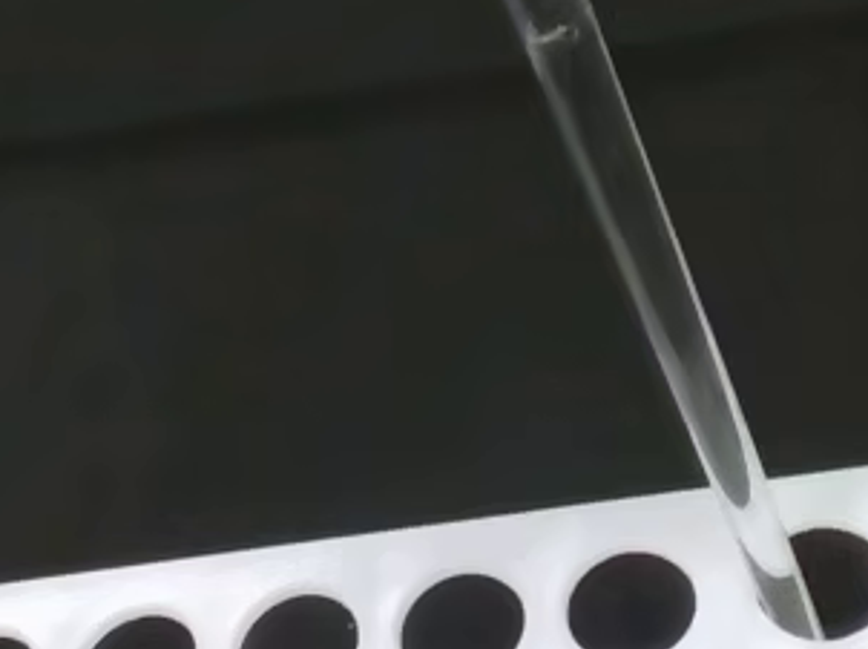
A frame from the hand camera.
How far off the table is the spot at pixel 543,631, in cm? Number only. 9
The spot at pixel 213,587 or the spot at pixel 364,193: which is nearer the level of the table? spot at pixel 364,193
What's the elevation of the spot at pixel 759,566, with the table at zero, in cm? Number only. 10
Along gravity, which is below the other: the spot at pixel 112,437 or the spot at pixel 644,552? spot at pixel 112,437
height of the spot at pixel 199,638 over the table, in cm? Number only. 9
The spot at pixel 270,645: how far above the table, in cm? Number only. 8
